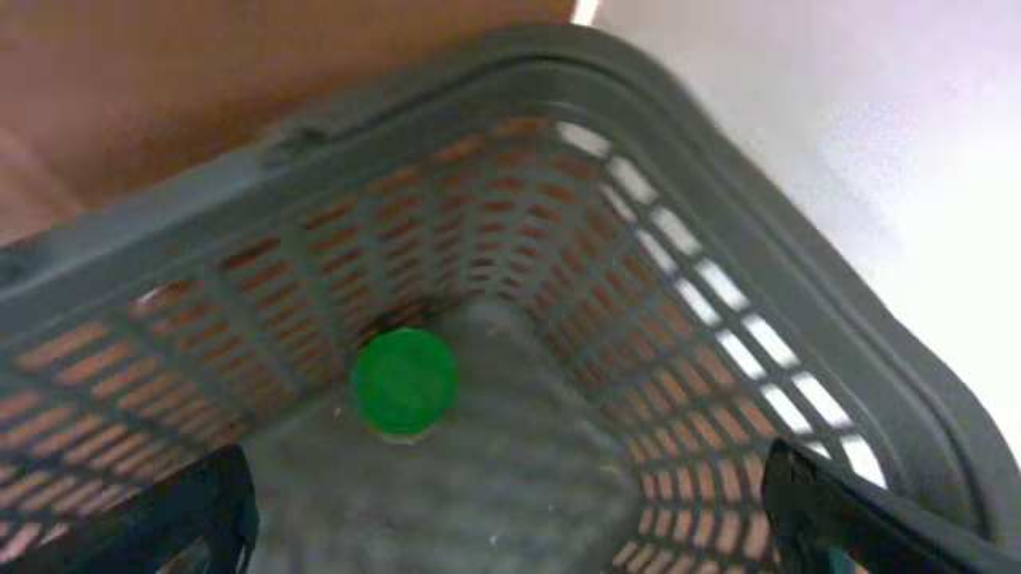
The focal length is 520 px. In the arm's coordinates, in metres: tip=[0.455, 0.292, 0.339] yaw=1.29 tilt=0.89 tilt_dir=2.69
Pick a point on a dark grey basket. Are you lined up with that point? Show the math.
Dark grey basket: pixel (522, 177)
Where the gripper would land, going straight down: (418, 503)
Error right in the picture ≈ 0.035 m
Error up in the picture ≈ 0.169 m
Picture right, in the arm's axes = (cos(yaw), sin(yaw)) = (cos(1.29), sin(1.29)) = (0.277, 0.961)
Picture up, in the arm's axes = (-sin(yaw), cos(yaw)) = (-0.961, 0.277)
Move = error right × picture right + error up × picture up = 0.035 × (0.277, 0.961) + 0.169 × (-0.961, 0.277) = (-0.153, 0.080) m
New position = tip + move = (0.455, 0.292) + (-0.153, 0.080) = (0.302, 0.372) m
Length of the move = √((-0.153)² + 0.080²) = 0.173 m
Lined up (within 0.02 m)? 0.173 ≥ 0.02, so no
